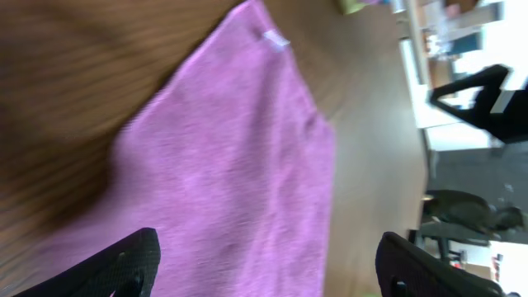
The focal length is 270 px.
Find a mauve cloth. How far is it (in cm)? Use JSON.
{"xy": [223, 153], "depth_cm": 20.0}
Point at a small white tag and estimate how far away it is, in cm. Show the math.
Position in the image: (281, 42)
Edges: (269, 31), (284, 47)
Size in the image = √((284 - 269)² + (47 - 31)²) = 22 px
Real size ≈ 2.1 cm
Distance from the camera = focal length · real size / size in the image = 270 · 2.1 / 22 = 25.8 cm
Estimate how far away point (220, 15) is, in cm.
21.8
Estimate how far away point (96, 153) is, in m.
0.138
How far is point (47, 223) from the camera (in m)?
0.120
